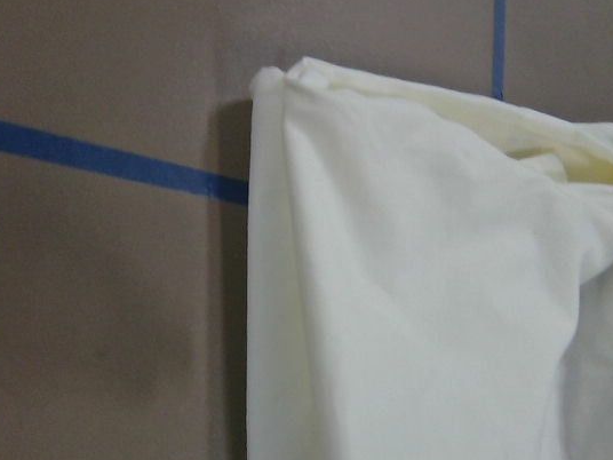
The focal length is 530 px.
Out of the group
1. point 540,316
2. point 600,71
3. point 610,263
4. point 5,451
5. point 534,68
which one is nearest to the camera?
point 5,451

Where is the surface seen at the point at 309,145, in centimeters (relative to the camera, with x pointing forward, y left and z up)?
(20.6, -0.1, 3.2)

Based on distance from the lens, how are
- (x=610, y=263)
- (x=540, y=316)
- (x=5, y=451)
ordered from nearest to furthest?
1. (x=5, y=451)
2. (x=540, y=316)
3. (x=610, y=263)

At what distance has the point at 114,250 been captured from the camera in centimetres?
19.3

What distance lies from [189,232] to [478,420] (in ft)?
0.485

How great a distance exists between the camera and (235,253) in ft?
0.708

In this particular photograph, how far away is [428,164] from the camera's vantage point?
8.85 inches

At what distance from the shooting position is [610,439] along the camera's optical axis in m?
0.279

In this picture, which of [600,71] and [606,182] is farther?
[600,71]

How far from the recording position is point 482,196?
23.6 centimetres

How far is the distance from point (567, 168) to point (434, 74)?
0.305 ft

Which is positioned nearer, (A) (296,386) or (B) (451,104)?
(A) (296,386)

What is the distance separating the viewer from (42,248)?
0.593 feet

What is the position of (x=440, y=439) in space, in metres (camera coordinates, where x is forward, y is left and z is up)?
(0.215, -0.055, -0.085)

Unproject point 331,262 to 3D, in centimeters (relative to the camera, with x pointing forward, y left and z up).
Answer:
(19.4, -0.9, -1.2)

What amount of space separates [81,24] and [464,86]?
198 millimetres

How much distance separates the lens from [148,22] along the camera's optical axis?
0.207 metres

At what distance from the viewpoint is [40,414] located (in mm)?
176

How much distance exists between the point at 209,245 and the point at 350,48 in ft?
0.391

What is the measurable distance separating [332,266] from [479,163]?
89mm

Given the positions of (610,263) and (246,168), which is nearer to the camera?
(246,168)

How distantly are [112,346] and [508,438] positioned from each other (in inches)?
6.98

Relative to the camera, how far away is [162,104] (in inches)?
8.15
